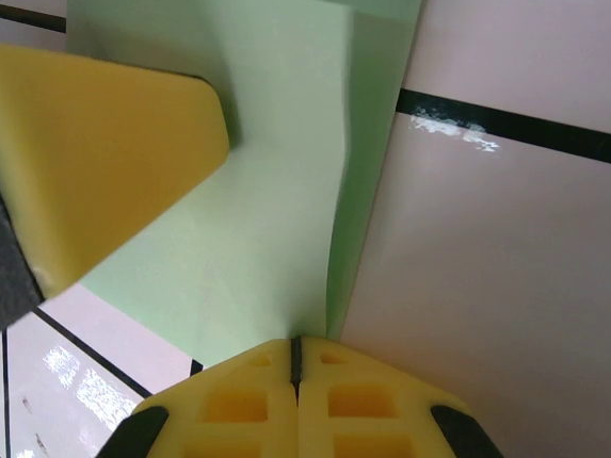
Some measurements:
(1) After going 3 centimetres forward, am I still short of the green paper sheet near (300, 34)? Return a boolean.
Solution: False
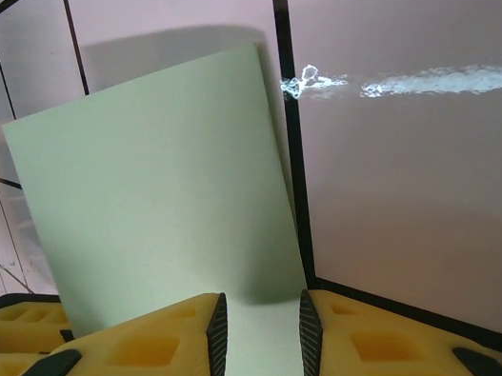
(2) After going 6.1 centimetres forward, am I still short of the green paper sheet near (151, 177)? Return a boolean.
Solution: False
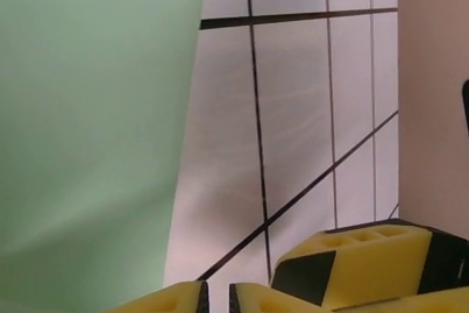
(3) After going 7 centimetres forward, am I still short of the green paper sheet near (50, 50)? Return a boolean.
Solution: False
